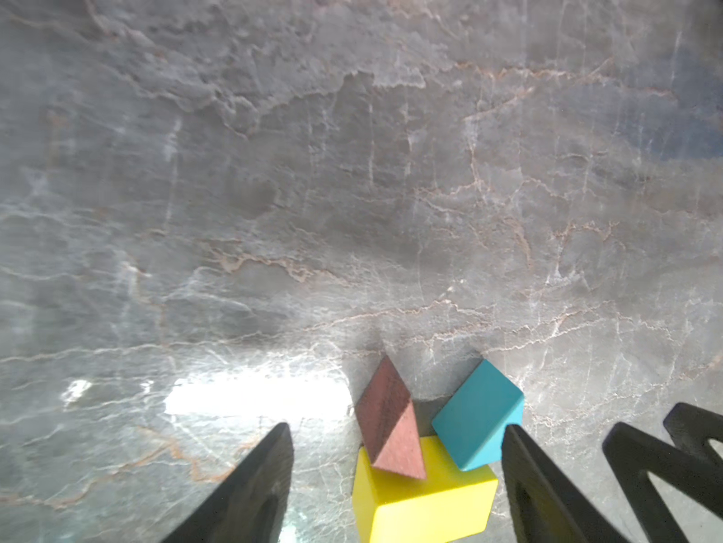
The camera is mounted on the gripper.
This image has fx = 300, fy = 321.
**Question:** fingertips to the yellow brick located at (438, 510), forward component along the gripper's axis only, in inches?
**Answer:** 0.3in ahead.

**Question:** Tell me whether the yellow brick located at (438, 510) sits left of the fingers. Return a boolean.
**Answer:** False

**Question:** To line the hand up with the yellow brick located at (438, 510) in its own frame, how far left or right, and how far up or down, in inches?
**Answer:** Move the gripper 0.7in to the right and 2.0in down.

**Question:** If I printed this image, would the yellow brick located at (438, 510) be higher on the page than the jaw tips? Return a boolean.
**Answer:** False.

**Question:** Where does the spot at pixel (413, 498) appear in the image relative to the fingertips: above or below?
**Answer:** The spot at pixel (413, 498) appears below the fingertips in the image.

